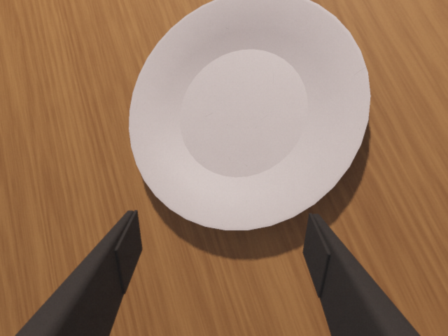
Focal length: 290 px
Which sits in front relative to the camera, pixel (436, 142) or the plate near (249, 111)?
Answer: Pixel (436, 142)
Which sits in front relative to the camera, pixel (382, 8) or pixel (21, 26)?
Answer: Pixel (382, 8)
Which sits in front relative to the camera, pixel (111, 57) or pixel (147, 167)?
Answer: Pixel (147, 167)
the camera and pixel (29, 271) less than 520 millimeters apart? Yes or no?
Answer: Yes
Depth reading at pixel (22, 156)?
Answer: 375 millimeters
